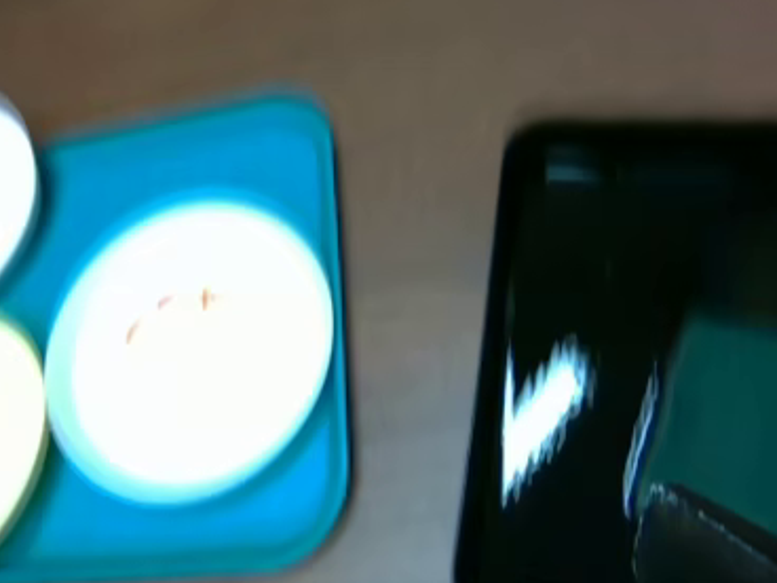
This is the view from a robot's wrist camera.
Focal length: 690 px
Input: Could you work out how far sideways the hand has to go to line up with the turquoise plastic tray at (243, 148) in cm?
Output: left 4.8 cm
Input: Could you work out how far sideways the hand has to go to line up with the plate at (193, 332) in cm?
Output: left 7.4 cm
Input: Teleop check — nudging the hand 52 cm forward, would it still be short of the plate at (193, 332)? Answer yes or no.
Output: no
